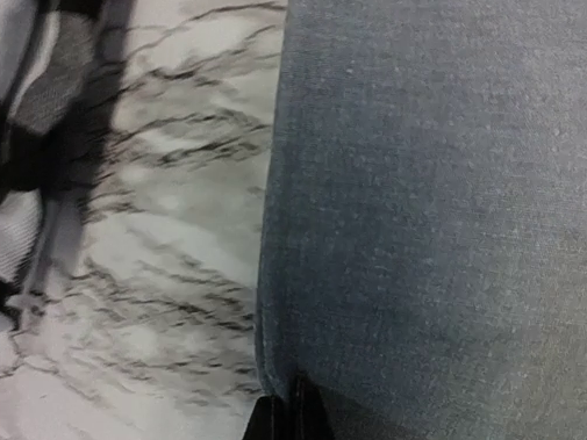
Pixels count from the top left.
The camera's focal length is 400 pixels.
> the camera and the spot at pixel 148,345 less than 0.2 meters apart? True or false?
true
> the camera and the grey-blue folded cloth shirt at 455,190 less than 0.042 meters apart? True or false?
false
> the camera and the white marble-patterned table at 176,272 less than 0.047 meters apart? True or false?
false
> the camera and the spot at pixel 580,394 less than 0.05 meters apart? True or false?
false
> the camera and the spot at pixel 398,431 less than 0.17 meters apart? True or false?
true
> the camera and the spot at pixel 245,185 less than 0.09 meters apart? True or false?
false
